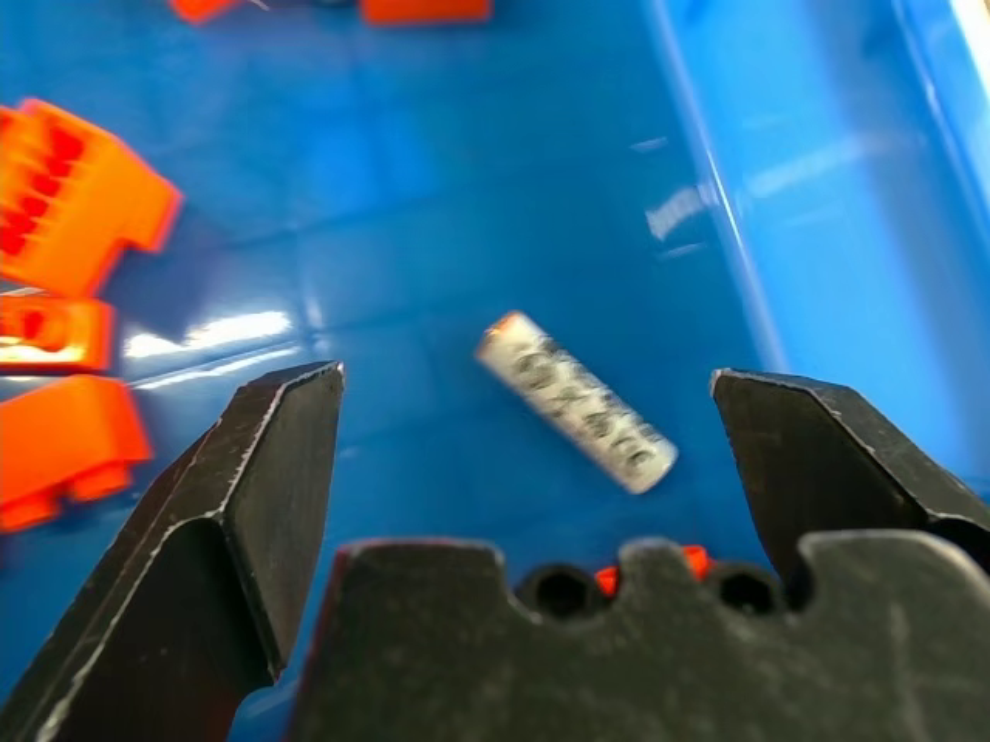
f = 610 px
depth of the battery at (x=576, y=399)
145 mm
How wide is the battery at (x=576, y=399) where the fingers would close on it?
15 mm
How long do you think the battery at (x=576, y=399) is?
55 mm
